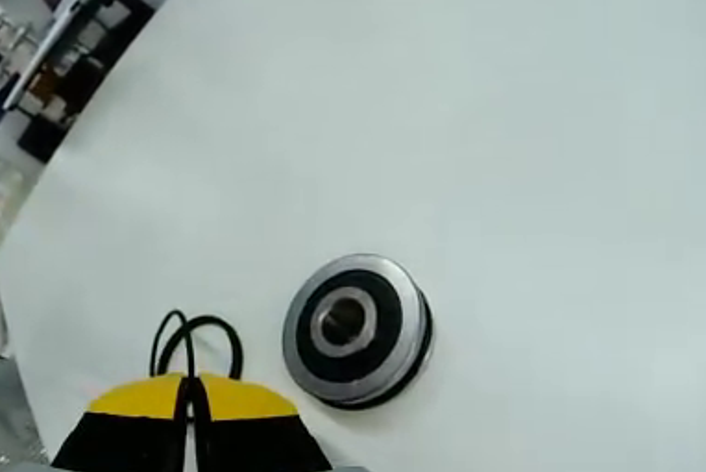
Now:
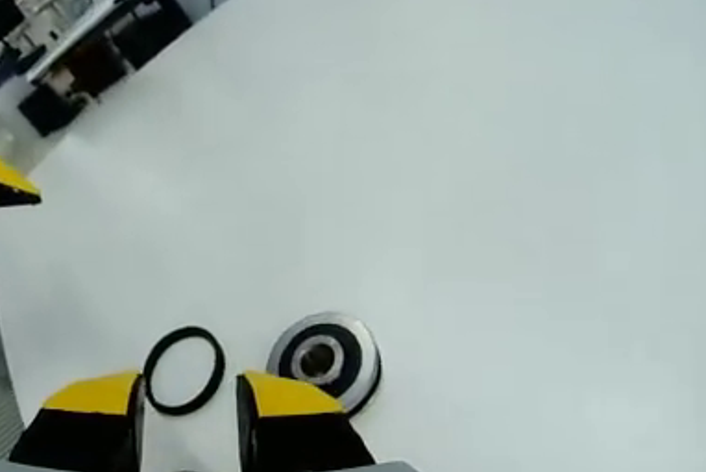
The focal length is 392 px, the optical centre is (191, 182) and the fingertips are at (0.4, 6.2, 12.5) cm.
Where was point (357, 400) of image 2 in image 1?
[407, 362]
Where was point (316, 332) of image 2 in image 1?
[336, 285]
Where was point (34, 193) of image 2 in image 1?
out of view
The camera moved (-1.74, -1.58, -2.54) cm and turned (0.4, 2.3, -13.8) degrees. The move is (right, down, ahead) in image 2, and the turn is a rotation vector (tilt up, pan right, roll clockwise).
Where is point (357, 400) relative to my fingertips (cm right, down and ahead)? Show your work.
In image 1: (407, 362)
Lens distortion: too large to triangulate
Depth ≈ 10.9 cm
Right of the camera ≈ 5.6 cm
Down from the camera ≈ 7.4 cm
Offset = (right, down, depth) − fingertips = (5.6, 7.4, 10.9) − (0.4, 6.2, 12.5) = (5.2, 1.2, -1.6) cm
Would the fingertips close on that exact spot? no
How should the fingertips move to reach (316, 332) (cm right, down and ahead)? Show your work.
In image 1: (336, 285)
Lens distortion: too large to triangulate
Depth ≈ 13.3 cm
Right of the camera ≈ 4.7 cm
Down from the camera ≈ 5.6 cm
Offset = (right, down, depth) − fingertips = (4.7, 5.6, 13.3) − (0.4, 6.2, 12.5) = (4.3, -0.6, 0.8) cm
Would the fingertips close on that exact spot? maybe
